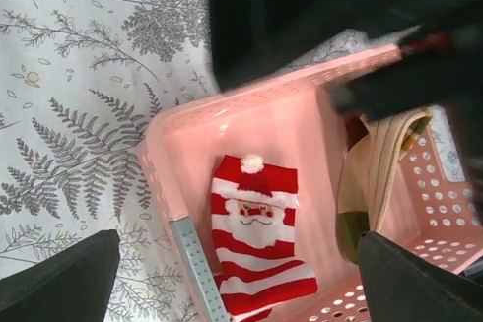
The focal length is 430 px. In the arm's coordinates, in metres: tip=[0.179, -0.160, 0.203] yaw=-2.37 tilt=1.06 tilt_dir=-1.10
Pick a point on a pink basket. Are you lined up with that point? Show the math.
Pink basket: at (273, 120)
Where the gripper would land if lowered straight down: (123, 236)
Error right in the picture ≈ 0.131 m
Error up in the picture ≈ 0.106 m
Picture right, in the arm's axes = (cos(yaw), sin(yaw)) = (cos(-2.37), sin(-2.37)) = (-0.717, -0.697)
Picture up, in the arm's axes = (-sin(yaw), cos(yaw)) = (0.697, -0.717)
Move = error right × picture right + error up × picture up = 0.131 × (-0.717, -0.697) + 0.106 × (0.697, -0.717) = (-0.020, -0.167) m
New position = tip + move = (0.179, -0.160) + (-0.020, -0.167) = (0.159, -0.327) m
Length of the move = √((-0.020)² + (-0.167)²) = 0.168 m
Lined up (within 0.02 m)? 0.168 ≥ 0.02, so no
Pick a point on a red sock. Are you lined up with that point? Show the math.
Red sock: at (268, 278)
Where the gripper would land if lowered straight down: (123, 236)
Error right in the picture ≈ 0.095 m
Error up in the picture ≈ -0.031 m
Picture right, in the arm's axes = (cos(yaw), sin(yaw)) = (cos(-2.37), sin(-2.37)) = (-0.717, -0.697)
Picture up, in the arm's axes = (-sin(yaw), cos(yaw)) = (0.697, -0.717)
Move = error right × picture right + error up × picture up = 0.095 × (-0.717, -0.697) + (-0.031) × (0.697, -0.717) = (-0.090, -0.044) m
New position = tip + move = (0.179, -0.160) + (-0.090, -0.044) = (0.089, -0.204) m
Length of the move = √((-0.090)² + (-0.044)²) = 0.100 m
Lined up (within 0.02 m)? 0.100 ≥ 0.02, so no
